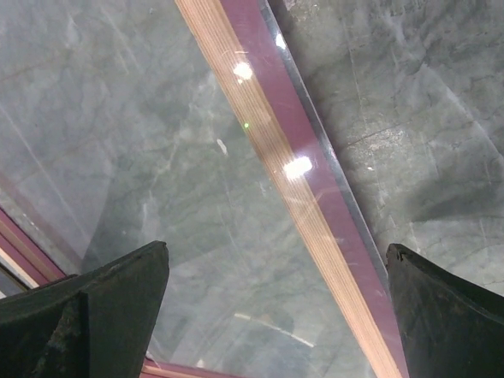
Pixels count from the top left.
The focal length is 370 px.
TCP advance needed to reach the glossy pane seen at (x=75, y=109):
8 centimetres.
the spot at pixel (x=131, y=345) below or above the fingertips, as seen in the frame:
Below.
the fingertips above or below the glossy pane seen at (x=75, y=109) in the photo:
Below.
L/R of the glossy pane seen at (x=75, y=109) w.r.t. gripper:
Left.
